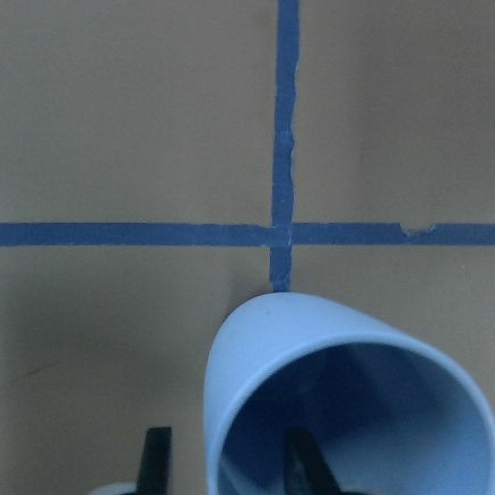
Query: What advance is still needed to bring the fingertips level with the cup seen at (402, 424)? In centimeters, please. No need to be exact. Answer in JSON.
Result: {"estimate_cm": 2}
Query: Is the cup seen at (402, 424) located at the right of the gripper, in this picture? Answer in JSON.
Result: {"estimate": true}
